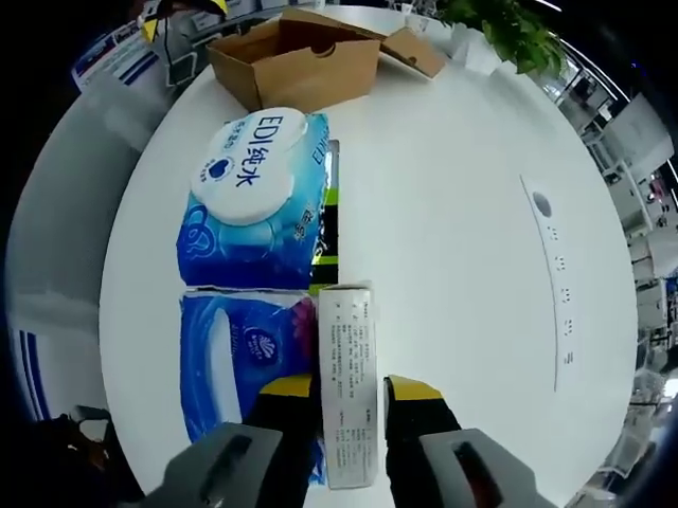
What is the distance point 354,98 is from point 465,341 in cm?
30.8

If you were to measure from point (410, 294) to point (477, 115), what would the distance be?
1.052 ft

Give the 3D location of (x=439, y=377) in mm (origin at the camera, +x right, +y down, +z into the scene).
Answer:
(72, 84, 158)

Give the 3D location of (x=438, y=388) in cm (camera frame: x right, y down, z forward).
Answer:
(7.1, 9.4, 15.6)

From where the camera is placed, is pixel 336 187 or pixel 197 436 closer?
pixel 197 436

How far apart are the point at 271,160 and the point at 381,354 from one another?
154mm

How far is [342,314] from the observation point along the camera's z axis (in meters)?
0.10

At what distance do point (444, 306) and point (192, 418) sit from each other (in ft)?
0.65

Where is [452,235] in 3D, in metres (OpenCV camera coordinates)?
(0.094, -0.035, 0.189)

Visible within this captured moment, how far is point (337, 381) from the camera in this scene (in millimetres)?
95

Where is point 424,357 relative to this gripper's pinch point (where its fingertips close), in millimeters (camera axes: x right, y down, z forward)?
(47, 11, 34)

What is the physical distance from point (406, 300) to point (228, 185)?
0.15m

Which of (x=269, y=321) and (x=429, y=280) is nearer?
(x=269, y=321)

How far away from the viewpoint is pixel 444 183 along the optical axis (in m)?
0.20

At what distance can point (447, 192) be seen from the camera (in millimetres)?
201

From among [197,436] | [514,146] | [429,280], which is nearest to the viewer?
[197,436]

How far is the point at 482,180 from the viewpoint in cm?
21.1

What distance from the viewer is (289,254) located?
0.420 ft

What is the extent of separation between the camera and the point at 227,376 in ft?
0.31

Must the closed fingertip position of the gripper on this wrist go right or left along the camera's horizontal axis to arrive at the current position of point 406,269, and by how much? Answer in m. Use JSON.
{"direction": "right", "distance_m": 0.034}

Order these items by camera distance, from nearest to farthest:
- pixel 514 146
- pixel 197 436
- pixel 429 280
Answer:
1. pixel 197 436
2. pixel 429 280
3. pixel 514 146

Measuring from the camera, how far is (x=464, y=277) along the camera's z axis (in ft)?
0.59

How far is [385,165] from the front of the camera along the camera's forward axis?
202mm

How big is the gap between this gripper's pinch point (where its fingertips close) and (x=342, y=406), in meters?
0.04

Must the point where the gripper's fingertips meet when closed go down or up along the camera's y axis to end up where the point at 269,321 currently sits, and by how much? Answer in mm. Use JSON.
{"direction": "up", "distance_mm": 31}

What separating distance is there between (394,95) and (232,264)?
0.30m

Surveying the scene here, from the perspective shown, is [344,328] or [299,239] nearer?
[344,328]
